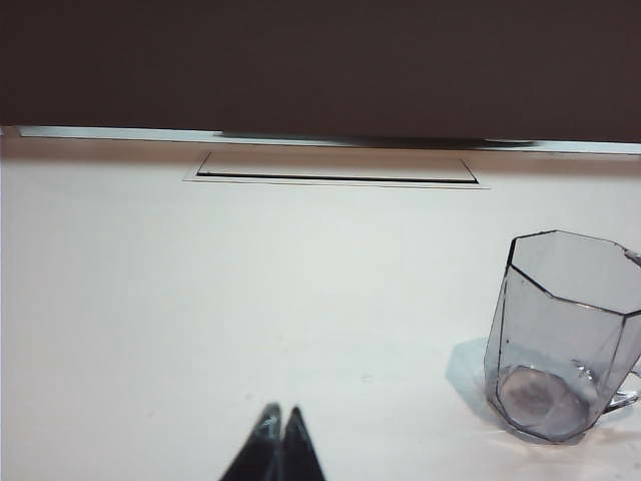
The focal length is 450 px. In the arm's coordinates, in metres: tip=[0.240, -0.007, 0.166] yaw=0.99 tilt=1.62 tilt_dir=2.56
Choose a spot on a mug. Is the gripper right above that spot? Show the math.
Mug: at (566, 336)
Spot straight below the gripper: below the image
Gap right in the image ≈ 0.123 m
Gap up in the image ≈ 0.110 m
Image right, in the arm's axes = (cos(yaw), sin(yaw)) = (cos(0.99), sin(0.99)) = (0.549, 0.836)
Image up, in the arm's axes = (-sin(yaw), cos(yaw)) = (-0.836, 0.549)
Move = gap right × image right + gap up × image up = 0.123 × (0.549, 0.836) + 0.110 × (-0.836, 0.549) = (-0.024, 0.163) m
Target = tip + move = (0.240, -0.007) + (-0.024, 0.163) = (0.216, 0.156) m
Length of the move = √((-0.024)² + 0.163²) = 0.165 m
Lined up (within 0.02 m)? 0.165 ≥ 0.02, so no
